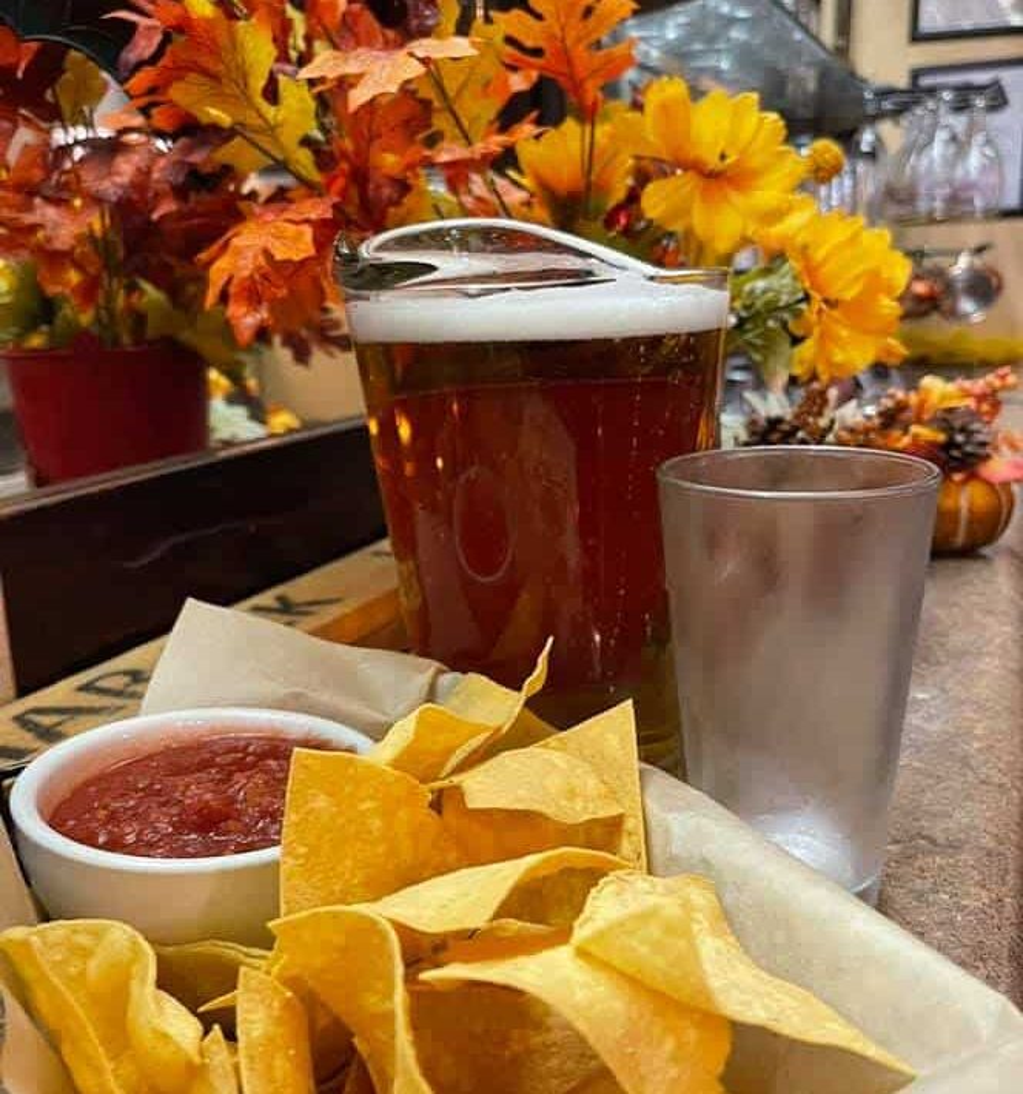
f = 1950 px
Looking at the pitcher of beer @ x=536, y=450 and the tortilla chip @ x=704, y=960, the camera sits closer to the tortilla chip.
Measured end to end, the white ceramic ramekin @ x=137, y=877 is approximately 0.099 m.
The distance between the lens and the white ceramic ramekin @ x=137, y=877 is 0.520 m.
